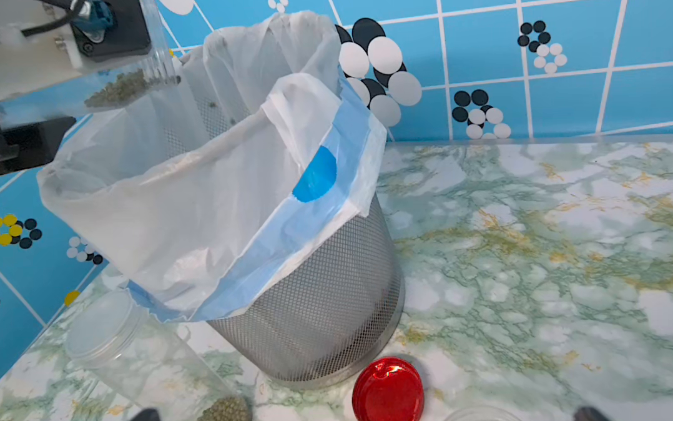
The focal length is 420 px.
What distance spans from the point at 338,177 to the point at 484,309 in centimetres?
25.6

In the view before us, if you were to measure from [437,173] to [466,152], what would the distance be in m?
0.054

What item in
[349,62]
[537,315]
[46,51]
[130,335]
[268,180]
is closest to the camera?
[46,51]

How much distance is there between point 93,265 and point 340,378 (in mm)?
603

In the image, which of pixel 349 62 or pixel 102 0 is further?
pixel 349 62

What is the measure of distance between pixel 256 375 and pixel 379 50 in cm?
44.4

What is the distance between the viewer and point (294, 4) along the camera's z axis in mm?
628

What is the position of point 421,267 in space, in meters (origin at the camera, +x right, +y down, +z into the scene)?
(0.099, 0.060, 0.477)

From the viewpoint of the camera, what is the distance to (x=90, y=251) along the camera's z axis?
2.598 feet

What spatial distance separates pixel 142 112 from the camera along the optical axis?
1.295ft

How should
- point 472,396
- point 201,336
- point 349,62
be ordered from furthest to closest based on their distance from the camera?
point 349,62
point 201,336
point 472,396

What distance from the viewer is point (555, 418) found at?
0.324m

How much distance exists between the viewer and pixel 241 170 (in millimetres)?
248

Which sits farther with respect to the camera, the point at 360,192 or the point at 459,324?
the point at 459,324

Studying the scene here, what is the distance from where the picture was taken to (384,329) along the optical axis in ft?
1.368

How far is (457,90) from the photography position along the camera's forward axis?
59.7cm

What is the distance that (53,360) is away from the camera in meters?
0.601

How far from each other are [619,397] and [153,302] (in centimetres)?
35.1

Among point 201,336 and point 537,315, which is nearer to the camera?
point 537,315

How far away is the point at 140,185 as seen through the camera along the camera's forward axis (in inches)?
9.49

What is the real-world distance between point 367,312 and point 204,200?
0.712ft

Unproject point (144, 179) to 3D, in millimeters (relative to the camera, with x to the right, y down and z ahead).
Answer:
(-108, -17, 241)

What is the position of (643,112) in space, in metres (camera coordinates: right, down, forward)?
(0.378, -0.113, 0.492)
